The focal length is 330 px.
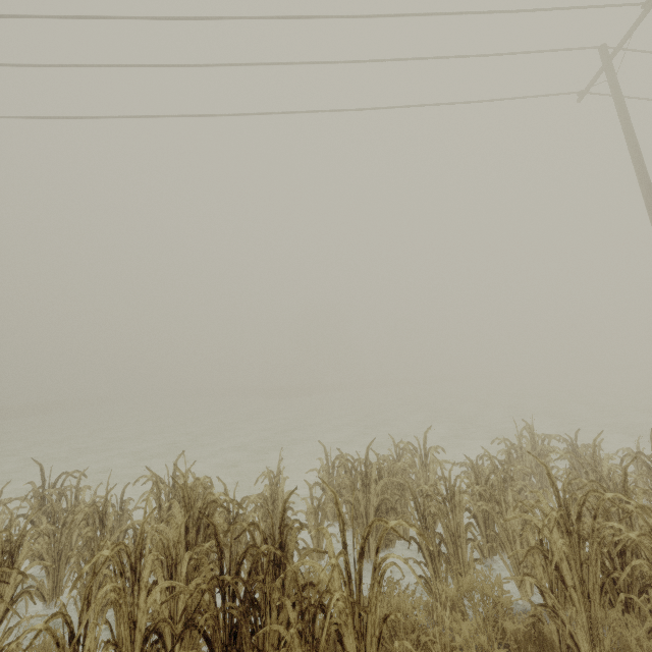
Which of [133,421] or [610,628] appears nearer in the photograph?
[610,628]

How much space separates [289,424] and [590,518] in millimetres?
22260

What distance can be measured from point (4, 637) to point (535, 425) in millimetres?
20544

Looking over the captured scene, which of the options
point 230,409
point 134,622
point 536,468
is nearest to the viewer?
point 134,622

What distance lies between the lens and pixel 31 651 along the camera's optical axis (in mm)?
2723

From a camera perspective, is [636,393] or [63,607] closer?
[63,607]

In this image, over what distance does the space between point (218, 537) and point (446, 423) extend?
2056 cm

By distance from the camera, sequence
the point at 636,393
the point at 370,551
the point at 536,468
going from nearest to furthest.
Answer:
the point at 370,551
the point at 536,468
the point at 636,393

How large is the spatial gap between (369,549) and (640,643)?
11.6ft

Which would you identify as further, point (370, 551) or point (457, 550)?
point (370, 551)

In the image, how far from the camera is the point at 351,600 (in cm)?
242

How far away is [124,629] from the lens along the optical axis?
2.52m

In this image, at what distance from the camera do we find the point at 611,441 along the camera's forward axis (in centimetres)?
1277

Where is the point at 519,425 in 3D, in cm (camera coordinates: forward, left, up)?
(1802, -1067, -549)

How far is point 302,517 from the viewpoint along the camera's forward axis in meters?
7.87

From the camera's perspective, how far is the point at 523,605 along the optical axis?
4367 mm

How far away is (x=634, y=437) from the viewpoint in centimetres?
1311

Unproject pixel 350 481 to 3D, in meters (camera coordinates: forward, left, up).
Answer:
(5.69, -0.44, -2.71)

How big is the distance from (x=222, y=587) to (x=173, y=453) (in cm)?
1685
